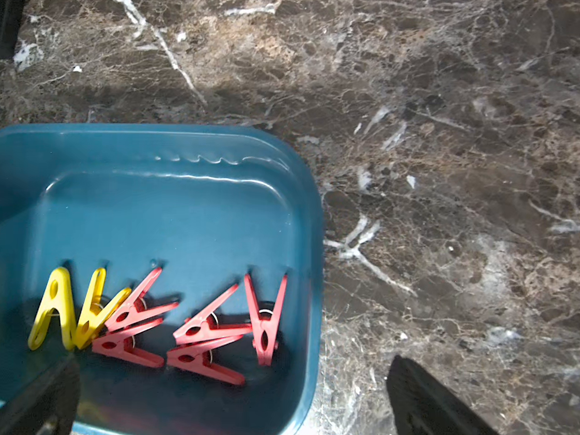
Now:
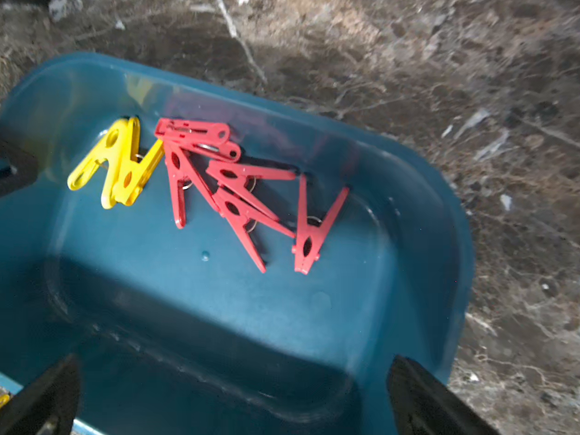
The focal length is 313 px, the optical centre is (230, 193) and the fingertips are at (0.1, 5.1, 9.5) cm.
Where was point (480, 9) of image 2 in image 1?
[372, 26]
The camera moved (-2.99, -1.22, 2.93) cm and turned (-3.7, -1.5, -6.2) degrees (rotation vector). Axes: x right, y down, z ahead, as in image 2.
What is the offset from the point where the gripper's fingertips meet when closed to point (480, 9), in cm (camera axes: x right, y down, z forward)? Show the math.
In image 1: (372, 26)
Lens distortion: small
Without the rotation = (372, 26) rotated by (3.7, 1.5, 6.2) degrees = (407, 15)
Shift in x = 407 - 480 = -73 px
Pixels from centre = 407 - 230 = 177 px
Depth = (focal length * move right - pixels from centre * move ahead) / shift = (313 * (-2.99) - 177 * 2.93) / (-73) = (-935.87 - 518.61) / (-73) = -1454.48 / (-73) = 19.9 cm
Right of the camera ≈ 15.9 cm
Down from the camera ≈ -10.9 cm
From the fingertips = (right, down, depth) - fingertips = (15.9, -10.9, 19.9) - (0.1, 5.1, 9.5) = (15.8, -16.0, 10.4) cm
Between the fingers? no
